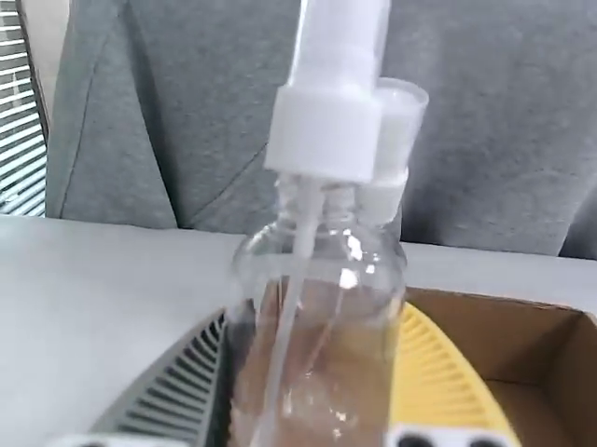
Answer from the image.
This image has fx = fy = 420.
Operator: Depth to the topped bottle at (x=318, y=317), please. Measure in mm. Just the number.
Robot: 89
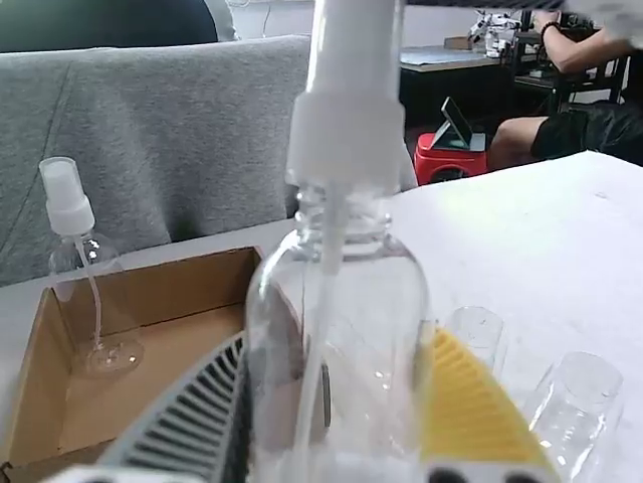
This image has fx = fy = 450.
Operator: Depth to the spot at (x=436, y=96), please. Measure in mm. Just the number.
Robot: 1903
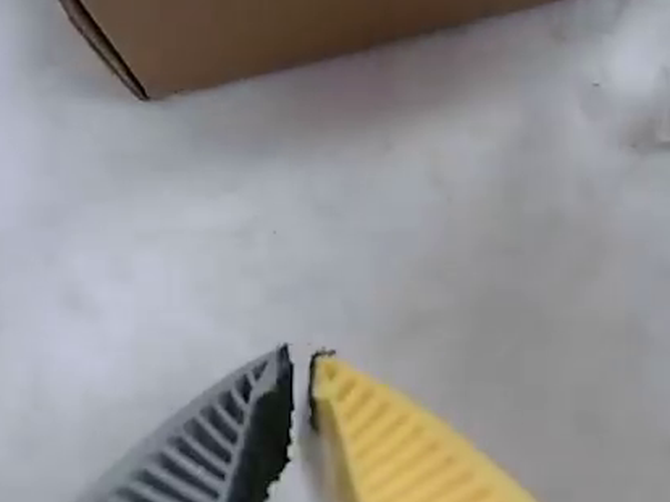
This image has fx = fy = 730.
Operator: Depth to the spot at (x=312, y=144), please. Measure in mm. Just the number.
Robot: 204
